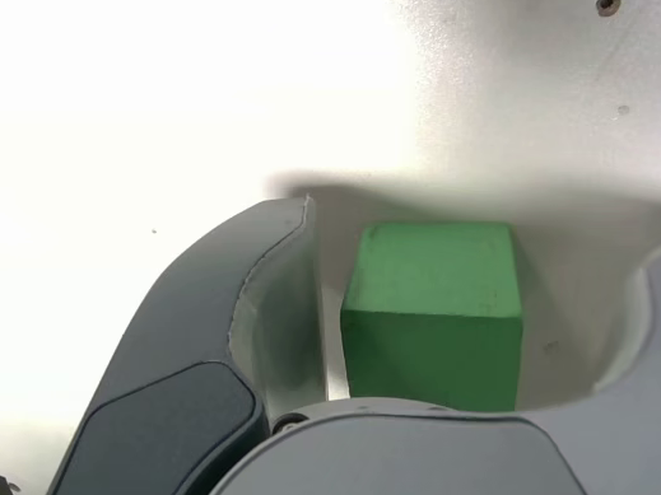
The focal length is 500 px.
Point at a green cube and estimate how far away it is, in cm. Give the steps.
Position in the image: (431, 308)
Endpoints: (341, 316), (521, 316)
Size in the image = 521 − 341 = 180 px
Physical size ≈ 3.8 cm
Distance from the camera = focal length × physical size ÷ size in the image = 500 × 3.8 ÷ 180 = 10.6 cm
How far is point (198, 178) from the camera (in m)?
0.151
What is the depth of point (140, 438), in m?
0.065
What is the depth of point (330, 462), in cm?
5.6
